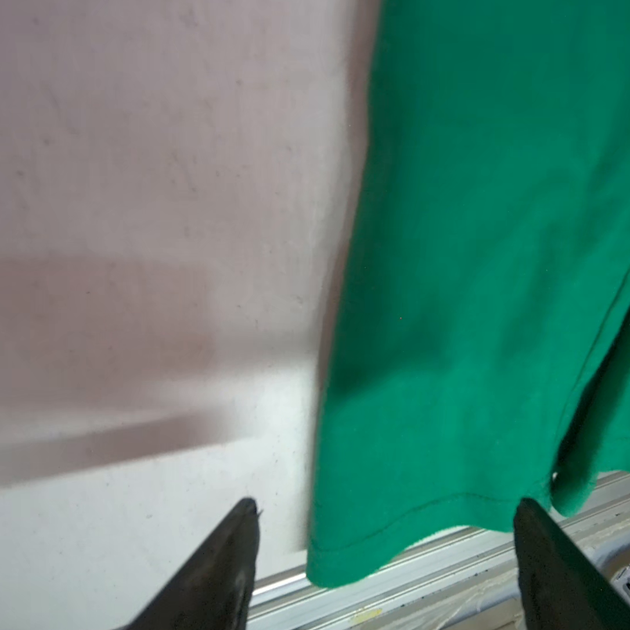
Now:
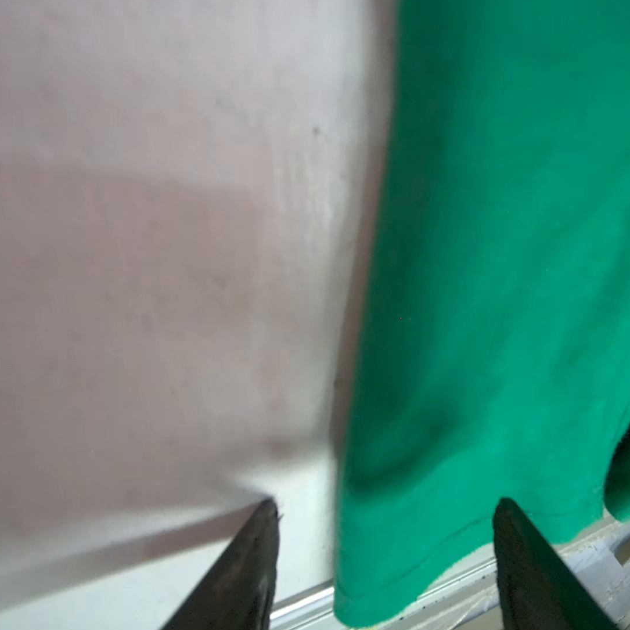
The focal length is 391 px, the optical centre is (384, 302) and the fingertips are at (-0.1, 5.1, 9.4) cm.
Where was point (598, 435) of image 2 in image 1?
[539, 426]
